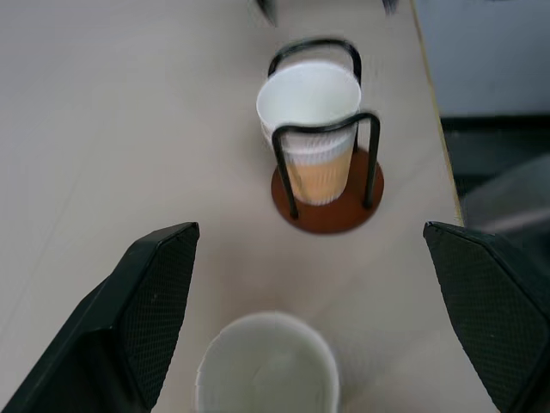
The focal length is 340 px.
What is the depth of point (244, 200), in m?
0.329
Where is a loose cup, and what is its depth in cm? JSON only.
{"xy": [265, 366], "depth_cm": 25.1}
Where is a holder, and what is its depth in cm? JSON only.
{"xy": [326, 207], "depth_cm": 30.0}
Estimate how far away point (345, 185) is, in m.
0.303
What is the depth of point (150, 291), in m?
0.069
